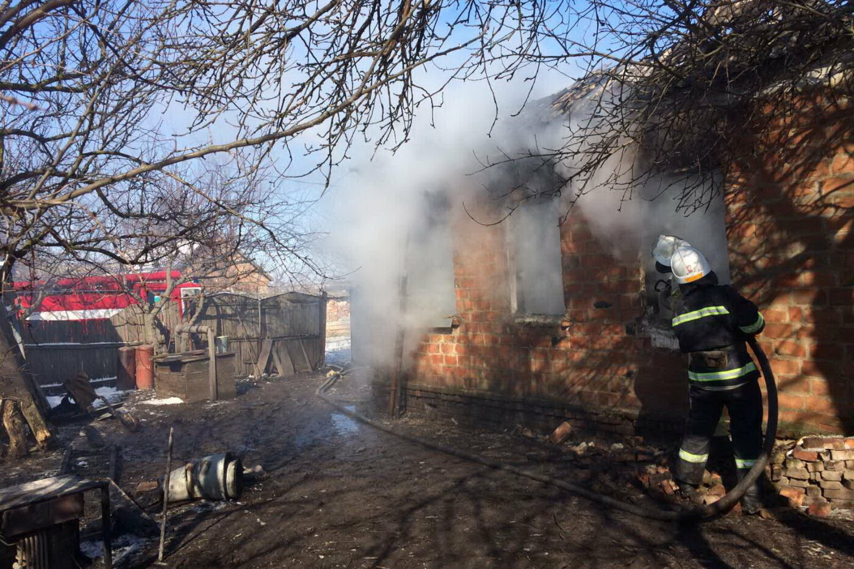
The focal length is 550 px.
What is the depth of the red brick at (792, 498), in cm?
430.5
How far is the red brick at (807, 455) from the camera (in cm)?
436.3
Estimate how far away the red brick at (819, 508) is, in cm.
412.1
